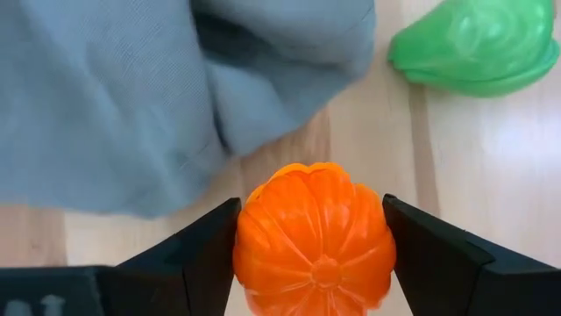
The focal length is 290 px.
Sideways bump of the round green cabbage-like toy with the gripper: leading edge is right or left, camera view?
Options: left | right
right
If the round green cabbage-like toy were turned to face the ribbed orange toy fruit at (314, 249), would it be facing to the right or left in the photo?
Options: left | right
left
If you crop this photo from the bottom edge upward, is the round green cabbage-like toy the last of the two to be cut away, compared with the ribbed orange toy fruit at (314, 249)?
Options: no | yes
yes
